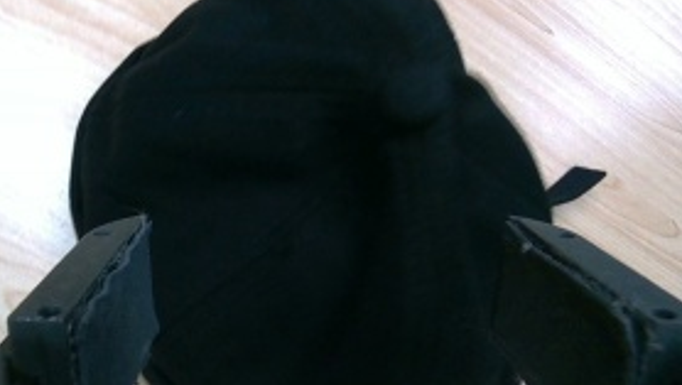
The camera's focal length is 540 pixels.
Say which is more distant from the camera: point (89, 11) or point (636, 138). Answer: point (636, 138)
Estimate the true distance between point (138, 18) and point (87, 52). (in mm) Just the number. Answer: 30
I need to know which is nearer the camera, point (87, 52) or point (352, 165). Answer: point (352, 165)
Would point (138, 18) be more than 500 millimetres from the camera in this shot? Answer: No
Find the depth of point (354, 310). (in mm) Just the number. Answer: 153
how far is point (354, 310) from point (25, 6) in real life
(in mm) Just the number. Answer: 198
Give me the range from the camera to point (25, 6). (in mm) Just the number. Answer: 224
